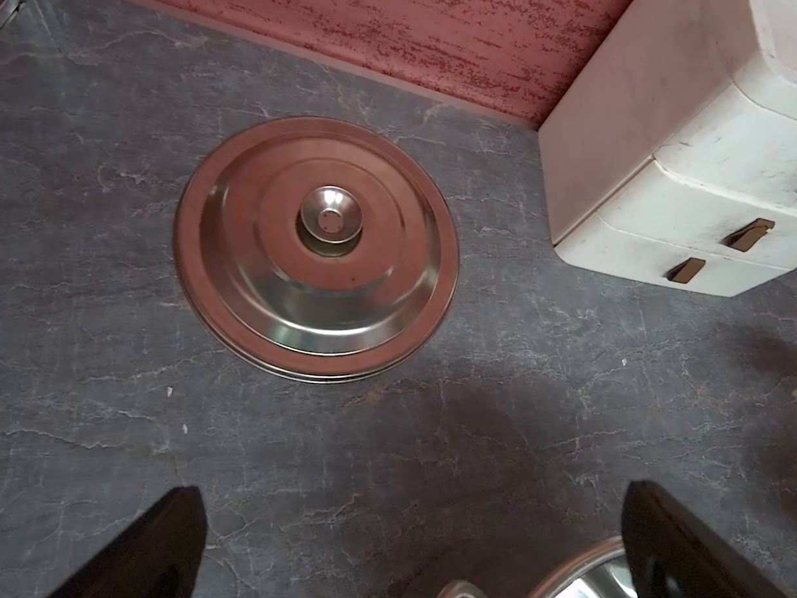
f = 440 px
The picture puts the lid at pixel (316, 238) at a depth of 38.9 centimeters.
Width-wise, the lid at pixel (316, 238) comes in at 25.8 centimeters.
